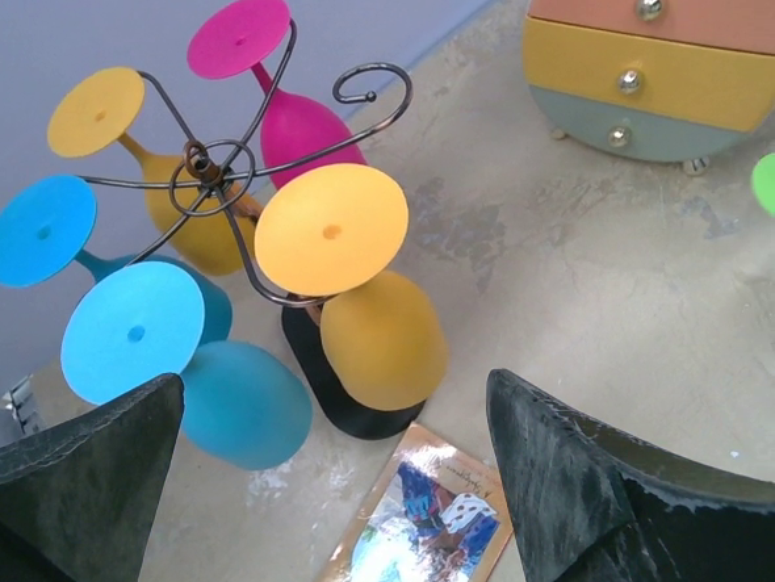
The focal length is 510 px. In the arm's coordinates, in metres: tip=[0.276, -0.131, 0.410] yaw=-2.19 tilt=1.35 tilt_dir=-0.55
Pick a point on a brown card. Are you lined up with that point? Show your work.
Brown card: at (428, 534)
Spot straight below the gripper: (469, 516)
Gap right in the image: about -0.039 m
Gap up in the image: about -0.014 m
Image right, in the arm's axes = (cos(yaw), sin(yaw)) = (cos(-2.19), sin(-2.19)) = (-0.580, -0.814)
Image up, in the arm's axes = (-sin(yaw), cos(yaw)) = (0.814, -0.580)
Move = gap right * image right + gap up * image up = -0.039 * (-0.580, -0.814) + (-0.014) * (0.814, -0.580) = (0.011, 0.040) m
Goal = tip + move = (0.276, -0.131) + (0.011, 0.040) = (0.287, -0.091) m
Distance to move = sqrt(0.011^2 + 0.040^2) = 0.041 m
Lined up (within 0.02 m)? 0.041 >= 0.02, so no
